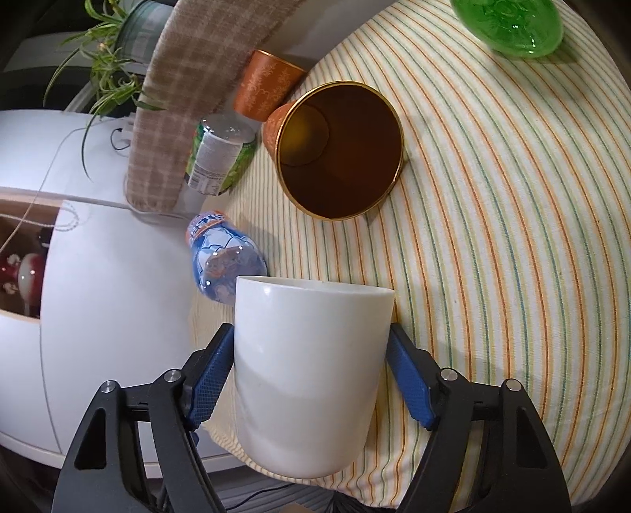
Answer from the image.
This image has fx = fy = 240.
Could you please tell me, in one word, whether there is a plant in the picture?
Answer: Yes
How much deeper does the blue bottle @ [224, 260] sit in the image than the white cup @ [311, 374]? No need to be exact. Write numbers in words.
Answer: One hundred seven millimetres.
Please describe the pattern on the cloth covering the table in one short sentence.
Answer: It has thin orange and green stripes on a cream background.
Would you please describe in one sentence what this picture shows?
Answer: A gripper with blue pads is around a white cup near a cloth-covered table that holds copper-coloured cups, a clear bluish bottle and a green object, with a plant and white furniture nearby.
Please estimate how far the blue bottle @ [224, 260] lies from the striped cloth @ [492, 276]. No need to be exact. Write numbers in words.
Answer: One hundred seventy-six millimetres.
